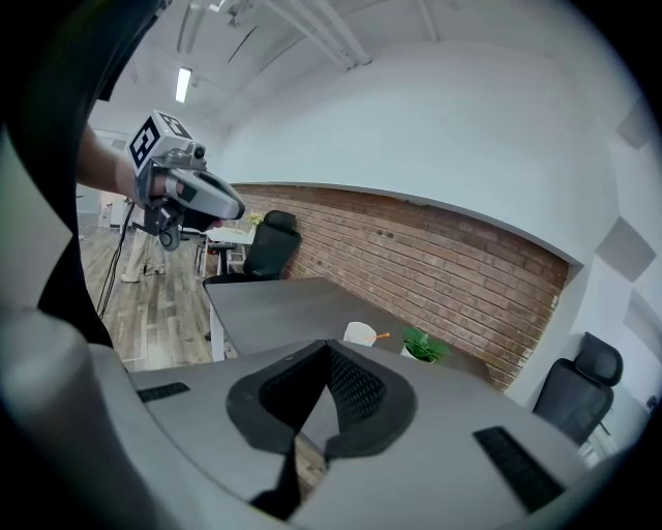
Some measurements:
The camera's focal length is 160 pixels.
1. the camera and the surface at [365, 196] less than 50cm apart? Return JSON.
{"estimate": false}
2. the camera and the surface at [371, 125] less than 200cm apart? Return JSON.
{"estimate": true}
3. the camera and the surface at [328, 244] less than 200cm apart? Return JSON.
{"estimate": true}
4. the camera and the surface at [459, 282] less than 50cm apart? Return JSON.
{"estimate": false}
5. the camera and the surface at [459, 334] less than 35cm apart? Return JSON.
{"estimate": false}
